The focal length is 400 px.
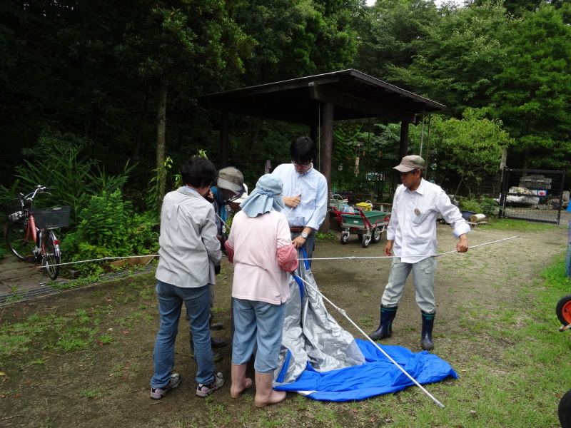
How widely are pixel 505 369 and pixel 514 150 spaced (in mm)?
18393

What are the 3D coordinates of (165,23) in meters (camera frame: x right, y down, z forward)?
(-2.09, -3.31, 6.91)

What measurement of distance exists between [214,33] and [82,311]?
18.2 ft

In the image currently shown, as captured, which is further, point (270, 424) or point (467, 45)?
point (467, 45)

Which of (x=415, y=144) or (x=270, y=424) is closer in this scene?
(x=270, y=424)

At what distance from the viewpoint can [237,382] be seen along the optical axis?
2.76 meters

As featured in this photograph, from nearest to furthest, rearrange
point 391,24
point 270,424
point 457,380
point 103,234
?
point 270,424 < point 457,380 < point 103,234 < point 391,24

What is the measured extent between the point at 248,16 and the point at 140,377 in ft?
32.1

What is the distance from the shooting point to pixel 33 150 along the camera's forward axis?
7055 mm

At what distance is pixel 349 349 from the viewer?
3.19 m

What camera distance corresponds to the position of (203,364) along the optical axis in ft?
9.12

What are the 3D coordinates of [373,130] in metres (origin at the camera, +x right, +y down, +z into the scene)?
(4.46, -4.21, 20.14)

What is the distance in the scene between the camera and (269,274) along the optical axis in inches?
101

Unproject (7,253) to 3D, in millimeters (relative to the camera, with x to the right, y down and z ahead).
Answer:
(-4218, 601, 6035)

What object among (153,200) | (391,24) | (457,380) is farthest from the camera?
(391,24)

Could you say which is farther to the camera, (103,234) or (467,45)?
(467,45)

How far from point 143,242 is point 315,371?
4107mm

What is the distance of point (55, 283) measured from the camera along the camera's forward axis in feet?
16.3

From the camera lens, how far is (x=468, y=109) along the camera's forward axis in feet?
51.5

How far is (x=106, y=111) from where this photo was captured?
10266 mm

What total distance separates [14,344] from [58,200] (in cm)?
310

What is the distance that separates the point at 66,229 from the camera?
20.0 ft

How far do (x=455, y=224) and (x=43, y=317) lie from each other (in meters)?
4.11
